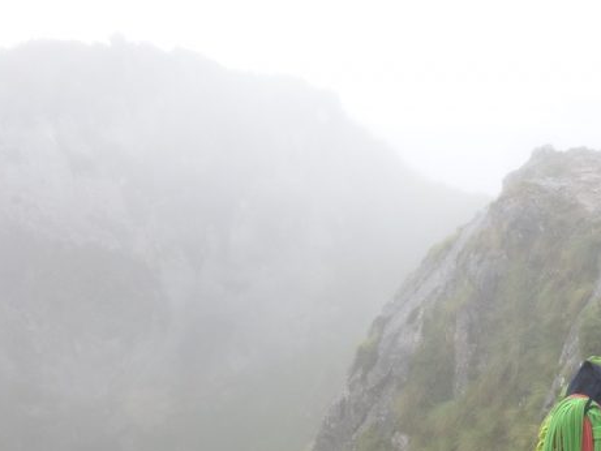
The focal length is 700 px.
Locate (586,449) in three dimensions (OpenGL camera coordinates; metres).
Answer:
(2.49, -1.95, -5.74)

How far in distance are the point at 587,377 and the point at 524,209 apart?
29094 millimetres

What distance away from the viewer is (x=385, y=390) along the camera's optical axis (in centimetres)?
3480

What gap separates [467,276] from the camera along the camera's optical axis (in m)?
34.7

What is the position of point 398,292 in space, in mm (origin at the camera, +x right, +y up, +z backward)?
(6749, -4633, -46706)

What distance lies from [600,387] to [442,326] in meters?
28.8

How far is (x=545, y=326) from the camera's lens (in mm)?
26844

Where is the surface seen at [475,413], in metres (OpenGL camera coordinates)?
(6.95, -7.48, -26.61)

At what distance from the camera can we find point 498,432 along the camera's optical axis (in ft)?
78.0

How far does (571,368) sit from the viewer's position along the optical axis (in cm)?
2119

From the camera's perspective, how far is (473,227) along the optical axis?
134 ft

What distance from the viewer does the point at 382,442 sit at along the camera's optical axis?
3049 cm

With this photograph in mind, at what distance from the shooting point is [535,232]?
3242 centimetres

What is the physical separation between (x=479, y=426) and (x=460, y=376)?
201 inches

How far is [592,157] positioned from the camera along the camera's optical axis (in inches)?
1816
